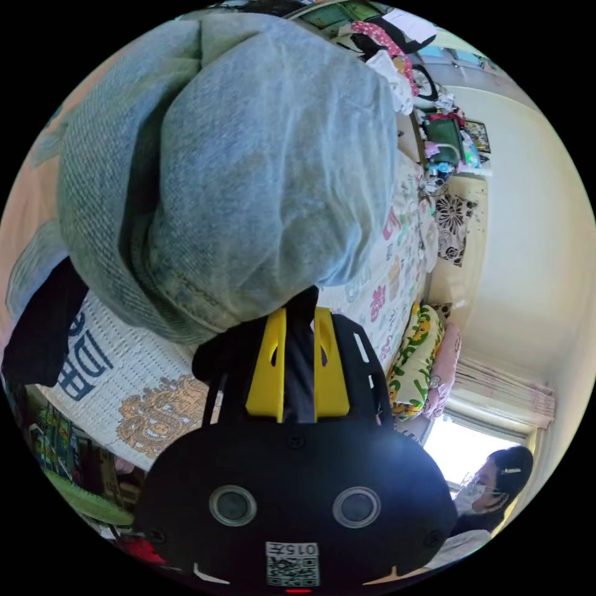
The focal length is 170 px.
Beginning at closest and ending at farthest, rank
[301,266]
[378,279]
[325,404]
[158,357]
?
[325,404], [301,266], [158,357], [378,279]

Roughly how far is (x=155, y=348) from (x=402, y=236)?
2.179ft

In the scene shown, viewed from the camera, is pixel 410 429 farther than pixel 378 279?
Yes

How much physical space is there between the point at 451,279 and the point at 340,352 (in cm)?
155.6

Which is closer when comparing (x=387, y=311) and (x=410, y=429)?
(x=387, y=311)

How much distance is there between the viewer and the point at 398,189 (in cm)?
42.2

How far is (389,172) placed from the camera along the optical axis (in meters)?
0.14

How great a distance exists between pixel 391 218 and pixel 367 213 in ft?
1.20

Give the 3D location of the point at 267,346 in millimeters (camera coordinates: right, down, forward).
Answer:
(-17, 22, 87)

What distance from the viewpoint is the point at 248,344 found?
0.09 meters

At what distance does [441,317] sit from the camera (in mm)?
1165

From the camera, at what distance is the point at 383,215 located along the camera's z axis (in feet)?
0.47

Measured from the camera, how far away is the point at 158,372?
11.5 cm

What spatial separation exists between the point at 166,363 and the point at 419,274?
3.859 ft

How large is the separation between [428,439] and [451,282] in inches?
48.47

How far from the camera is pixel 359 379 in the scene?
7.1 cm

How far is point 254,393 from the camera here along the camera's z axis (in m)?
0.07

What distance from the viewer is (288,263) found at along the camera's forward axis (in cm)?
8.3

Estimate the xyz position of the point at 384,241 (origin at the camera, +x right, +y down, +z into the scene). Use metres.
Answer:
(0.207, -0.156, 0.382)

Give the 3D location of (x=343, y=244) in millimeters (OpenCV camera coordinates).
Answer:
(25, -35, 97)

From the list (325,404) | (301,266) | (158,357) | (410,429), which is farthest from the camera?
(410,429)

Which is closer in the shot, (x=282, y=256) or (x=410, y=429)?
(x=282, y=256)

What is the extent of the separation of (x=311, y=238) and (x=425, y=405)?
1.25m
